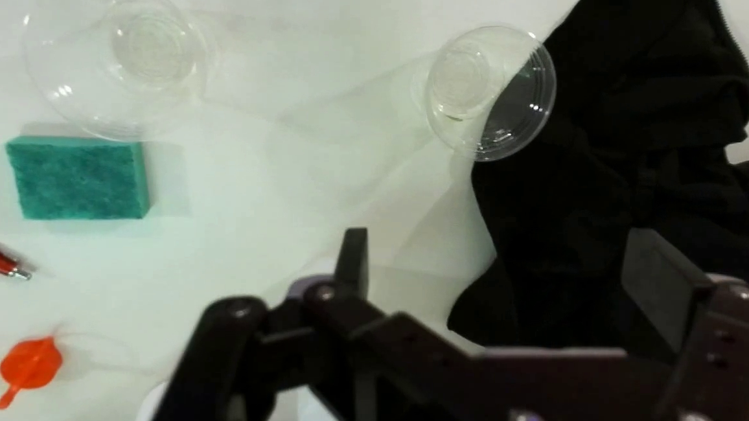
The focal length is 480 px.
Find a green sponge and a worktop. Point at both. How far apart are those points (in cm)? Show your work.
Green sponge: pixel (81, 179), depth ~ 35.5 cm
Worktop: pixel (245, 217), depth ~ 41.4 cm
Difference in the image plane ~ 10.7 cm
Depth difference = 41.4 - 35.5 = 5.9 cm
Distance = sqrt(difference in the image plane**2 + depth difference**2) = sqrt(10.7**2 + 5.9**2) = 12.2 cm
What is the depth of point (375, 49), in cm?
37.8
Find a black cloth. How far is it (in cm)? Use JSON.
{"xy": [602, 184], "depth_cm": 40.3}
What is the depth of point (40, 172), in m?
0.348
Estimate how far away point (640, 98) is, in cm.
39.5
